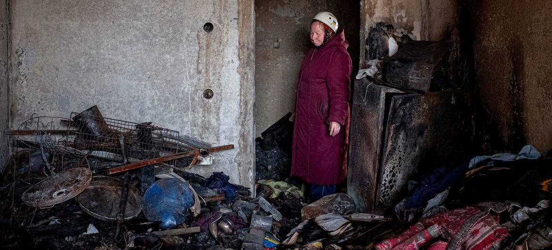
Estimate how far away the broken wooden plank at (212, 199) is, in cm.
430.9
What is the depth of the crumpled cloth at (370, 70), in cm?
426.2
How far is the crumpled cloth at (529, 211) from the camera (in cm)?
294.9
